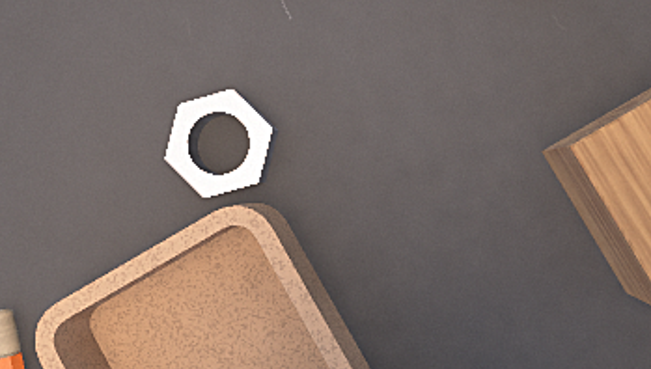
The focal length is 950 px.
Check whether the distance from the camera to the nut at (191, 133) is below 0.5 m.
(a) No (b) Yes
(b) Yes
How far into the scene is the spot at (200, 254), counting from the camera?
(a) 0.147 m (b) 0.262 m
(b) 0.262 m
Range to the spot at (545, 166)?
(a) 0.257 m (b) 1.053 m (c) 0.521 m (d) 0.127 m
(a) 0.257 m
